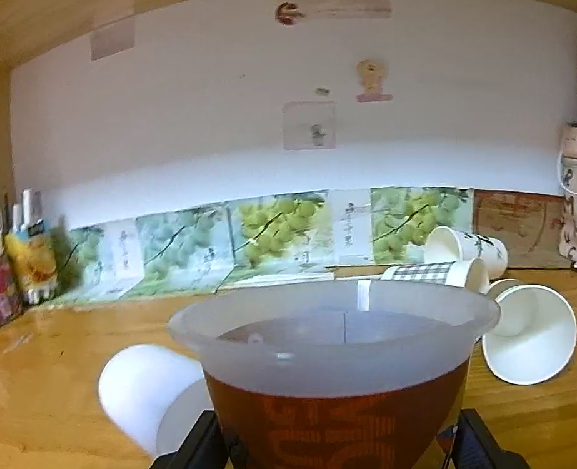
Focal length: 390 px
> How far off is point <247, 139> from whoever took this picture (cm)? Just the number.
55.0
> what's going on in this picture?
a gripper is holding a translucent-rimmed cup that looks reddish brown lower down, with several white cups lying on their sides on a wooden surface behind it.
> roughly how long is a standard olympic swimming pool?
an olympic swimming pool is 50 metres long.
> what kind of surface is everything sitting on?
a wooden tabletop
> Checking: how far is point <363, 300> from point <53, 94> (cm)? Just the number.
68.1
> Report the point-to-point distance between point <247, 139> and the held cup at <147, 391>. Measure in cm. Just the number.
43.0
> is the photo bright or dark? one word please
bright
